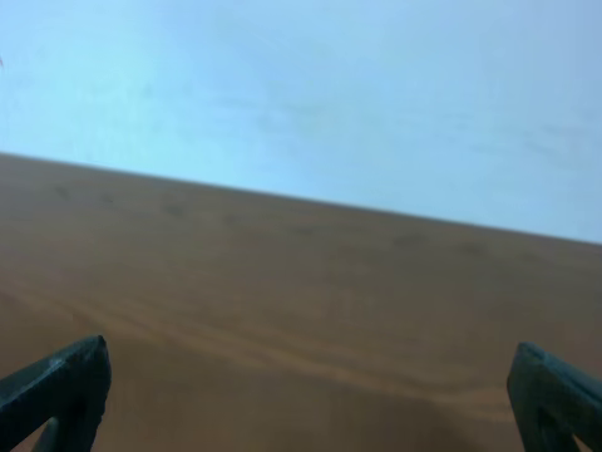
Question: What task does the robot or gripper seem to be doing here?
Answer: No clear task can be made out, as the gripper is open with nothing between its fingers.

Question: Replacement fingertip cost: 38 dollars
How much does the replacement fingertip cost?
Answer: The replacement fingertip costs 38 dollars.

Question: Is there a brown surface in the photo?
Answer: Yes, there is a brown surface in the photo.

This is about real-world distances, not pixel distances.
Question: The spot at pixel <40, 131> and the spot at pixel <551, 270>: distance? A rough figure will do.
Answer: 32 inches.

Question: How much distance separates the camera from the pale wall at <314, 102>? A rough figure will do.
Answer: 23 inches.

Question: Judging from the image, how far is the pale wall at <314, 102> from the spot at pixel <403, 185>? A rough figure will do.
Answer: 7 inches.

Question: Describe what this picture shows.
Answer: A blurry view shows a plain brown surface below a pale bluish area, with dark gripper fingertips at the lower left and right corners.

